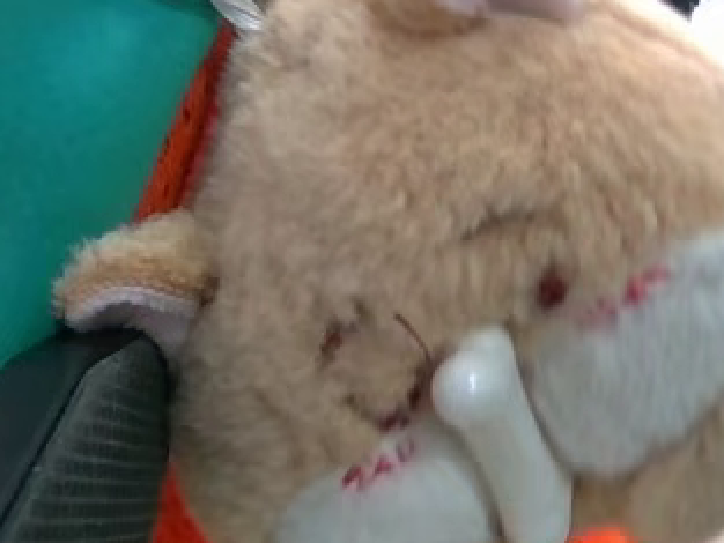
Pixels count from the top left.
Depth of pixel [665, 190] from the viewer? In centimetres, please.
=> 8.4 centimetres.
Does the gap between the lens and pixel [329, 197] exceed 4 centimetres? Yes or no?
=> Yes.
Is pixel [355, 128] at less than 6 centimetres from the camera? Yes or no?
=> No.
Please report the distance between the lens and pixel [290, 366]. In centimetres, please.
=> 8.9 centimetres.
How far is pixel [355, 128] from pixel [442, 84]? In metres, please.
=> 0.009 metres.
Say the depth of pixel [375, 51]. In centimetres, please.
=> 8.7 centimetres.
